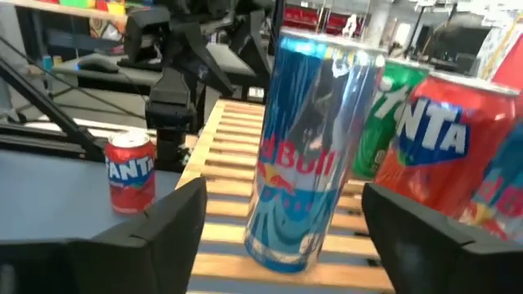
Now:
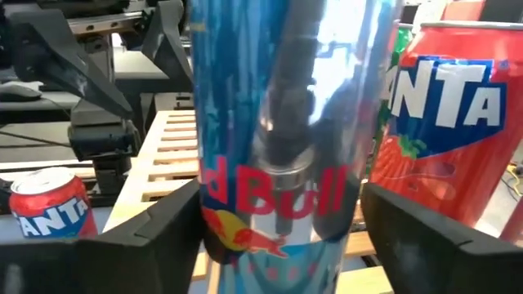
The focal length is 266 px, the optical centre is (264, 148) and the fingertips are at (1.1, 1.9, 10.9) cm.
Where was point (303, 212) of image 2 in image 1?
[308, 171]
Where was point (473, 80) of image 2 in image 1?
[449, 119]
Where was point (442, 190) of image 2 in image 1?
[422, 193]
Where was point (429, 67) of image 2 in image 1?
[423, 105]
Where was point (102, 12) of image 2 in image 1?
[212, 20]
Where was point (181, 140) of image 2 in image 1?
[231, 126]
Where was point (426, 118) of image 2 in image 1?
[416, 140]
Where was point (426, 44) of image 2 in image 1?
[427, 89]
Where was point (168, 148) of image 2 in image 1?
[223, 130]
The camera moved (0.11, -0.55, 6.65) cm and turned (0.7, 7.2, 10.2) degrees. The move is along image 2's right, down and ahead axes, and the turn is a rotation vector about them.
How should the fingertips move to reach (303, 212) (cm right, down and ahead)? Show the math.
Same point in image 1: (308, 171)
Lens distortion: small
With the camera's turn undone = (308, 171) rotated by (-0.7, -7.2, -10.2) degrees = (278, 169)
Parallax in y = 169 - 212 = -43 px
Pixels from centre = 169 - 148 = 21 px
Depth = (focal length * move down - pixels from centre * move ahead) / parallax = (266 * (-0.55) - 21 * 6.65) / (-43) = (-146.3 - 139.65) / (-43) = -285.95 / (-43) = 6.6 cm
Right of the camera = (x - centre x) * depth / focal length = (303 - 264) * 6.6 / 266 = 1.0 cm
Down from the camera = (y - centre y) * depth / focal length = (212 - 148) * 6.6 / 266 = 1.6 cm
From the fingertips = (right, down, depth) - fingertips = (1.0, 1.6, 6.6) - (1.1, 1.9, 10.9) = (-0.1, -0.3, -4.3) cm
Between the fingers? maybe
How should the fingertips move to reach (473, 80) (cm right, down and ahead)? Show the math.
Same point in image 1: (449, 119)
Lens distortion: small
With the camera's turn undone = (449, 119) rotated by (-0.7, -7.2, -10.2) degrees = (396, 97)
Parallax in x = 396 - 473 = -77 px
Pixels from centre = 396 - 264 = 132 px
Depth = (focal length * move right - pixels from centre * move ahead) / parallax = (266 * 0.11 - 132 * 6.65) / (-77) = (29.26 - 877.8) / (-77) = -848.54 / (-77) = 11.0 cm
Right of the camera ~ 8.8 cm
Down from the camera ~ -2.9 cm
From the fingertips = (right, down, depth) - fingertips = (8.8, -2.9, 11.0) - (1.1, 1.9, 10.9) = (7.7, -4.8, 0.1) cm
Between the fingers? no
